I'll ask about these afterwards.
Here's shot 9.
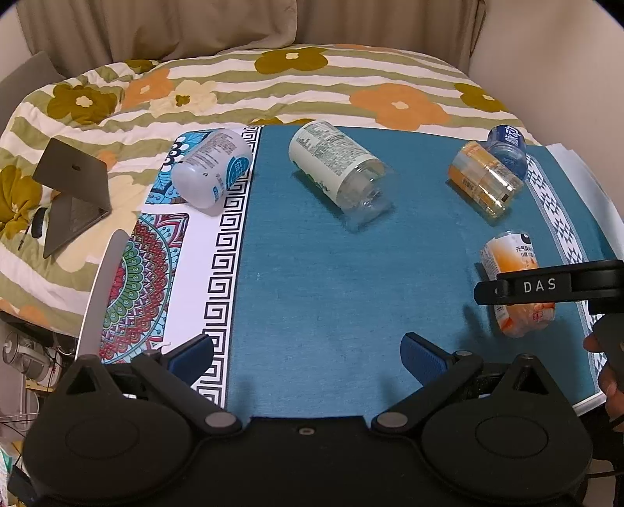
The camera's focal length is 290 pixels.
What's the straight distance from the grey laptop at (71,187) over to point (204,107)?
Around 0.482 m.

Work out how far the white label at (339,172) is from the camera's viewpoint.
Around 0.252 m.

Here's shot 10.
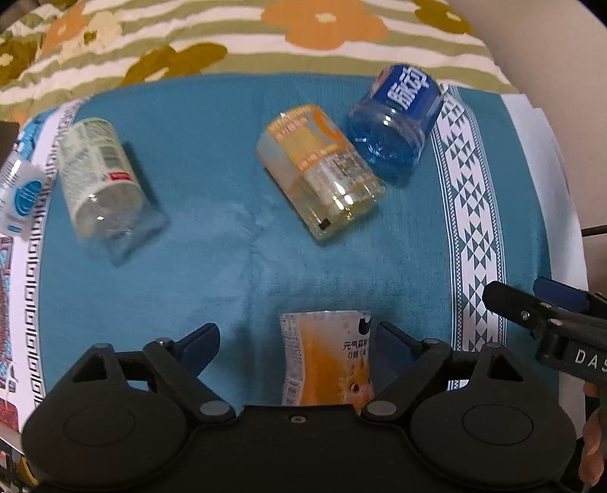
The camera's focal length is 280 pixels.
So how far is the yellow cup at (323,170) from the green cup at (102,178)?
Around 0.150 m.

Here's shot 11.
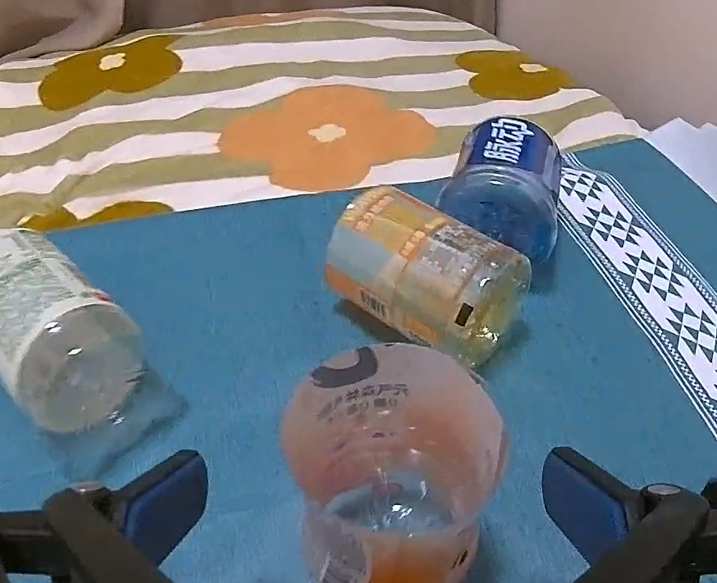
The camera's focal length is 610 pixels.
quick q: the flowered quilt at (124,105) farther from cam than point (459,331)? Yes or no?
Yes.

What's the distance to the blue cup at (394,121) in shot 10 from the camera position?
Around 0.169 m.

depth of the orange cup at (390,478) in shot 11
Around 0.144 m.

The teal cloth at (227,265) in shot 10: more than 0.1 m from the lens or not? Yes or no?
Yes.

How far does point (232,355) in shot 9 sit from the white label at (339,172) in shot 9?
Around 0.185 m.

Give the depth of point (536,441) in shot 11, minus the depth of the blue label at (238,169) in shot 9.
-0.039 m.

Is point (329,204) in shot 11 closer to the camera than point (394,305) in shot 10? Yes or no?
No.

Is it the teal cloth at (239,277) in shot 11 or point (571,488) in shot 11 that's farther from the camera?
The teal cloth at (239,277) in shot 11.

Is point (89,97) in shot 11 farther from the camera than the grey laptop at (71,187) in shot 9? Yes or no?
Yes.

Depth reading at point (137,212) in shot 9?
Around 0.547 m.

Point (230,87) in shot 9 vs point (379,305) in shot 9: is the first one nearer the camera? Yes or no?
No.

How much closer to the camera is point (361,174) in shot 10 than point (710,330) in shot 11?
0.141 m.

